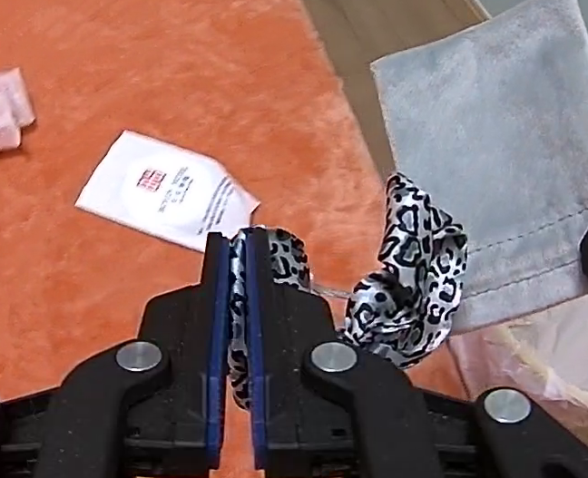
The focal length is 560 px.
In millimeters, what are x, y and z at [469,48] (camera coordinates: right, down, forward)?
(57, -58, 165)

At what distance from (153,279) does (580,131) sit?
249 millimetres

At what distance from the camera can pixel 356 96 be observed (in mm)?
1148

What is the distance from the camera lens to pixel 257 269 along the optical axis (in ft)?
0.343

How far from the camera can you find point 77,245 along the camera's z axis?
1.066ft

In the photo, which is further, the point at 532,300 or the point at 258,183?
the point at 258,183

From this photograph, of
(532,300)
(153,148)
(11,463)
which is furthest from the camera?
(153,148)

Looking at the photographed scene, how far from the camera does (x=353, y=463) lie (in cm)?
7.2

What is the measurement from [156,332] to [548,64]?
0.135 m

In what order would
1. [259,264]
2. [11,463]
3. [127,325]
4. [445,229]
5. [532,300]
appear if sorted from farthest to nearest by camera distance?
[127,325], [532,300], [445,229], [259,264], [11,463]

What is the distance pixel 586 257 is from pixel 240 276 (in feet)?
0.308

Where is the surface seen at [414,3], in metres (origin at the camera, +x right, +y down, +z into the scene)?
(0.339, -0.623, 1.400)

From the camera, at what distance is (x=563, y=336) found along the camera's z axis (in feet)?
1.730

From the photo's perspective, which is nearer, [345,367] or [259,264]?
[345,367]

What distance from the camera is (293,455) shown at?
71 mm

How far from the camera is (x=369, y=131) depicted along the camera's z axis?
3.639 feet

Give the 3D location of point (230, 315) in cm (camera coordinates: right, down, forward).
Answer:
(-1.1, 1.4, 10.1)

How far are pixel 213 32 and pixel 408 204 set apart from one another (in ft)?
1.230

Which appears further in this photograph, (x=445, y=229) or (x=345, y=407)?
(x=445, y=229)

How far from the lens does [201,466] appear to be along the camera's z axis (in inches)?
2.88

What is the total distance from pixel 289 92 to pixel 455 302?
336 mm

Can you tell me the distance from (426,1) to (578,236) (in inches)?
57.29

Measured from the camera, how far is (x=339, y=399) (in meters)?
0.078
